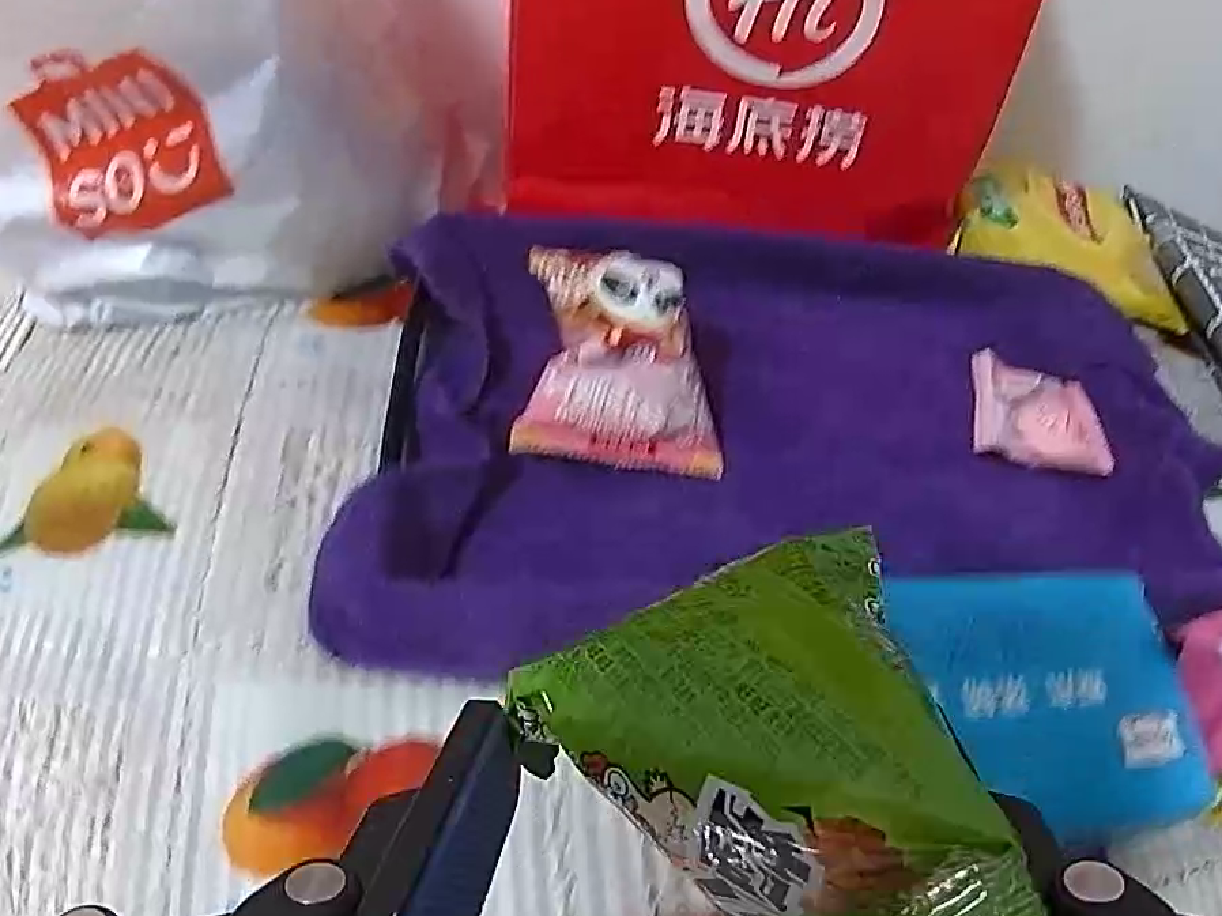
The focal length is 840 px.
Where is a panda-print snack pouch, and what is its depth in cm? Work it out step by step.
Position in the image: (621, 394)
Opposite edges: (614, 466), (637, 256)
Apparent size = √((637 − 614)² + (466 − 256)²) = 211 px
Actual size ≈ 7.9 cm
Depth = focal length × actual size / apparent size = 840 × 7.9 / 211 = 31.5 cm
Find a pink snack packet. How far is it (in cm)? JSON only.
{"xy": [1037, 418], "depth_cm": 35.2}
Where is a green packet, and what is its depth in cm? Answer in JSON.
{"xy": [757, 719], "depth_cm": 9.3}
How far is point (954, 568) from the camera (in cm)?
31.5
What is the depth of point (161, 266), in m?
0.31
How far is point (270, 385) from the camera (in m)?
0.32
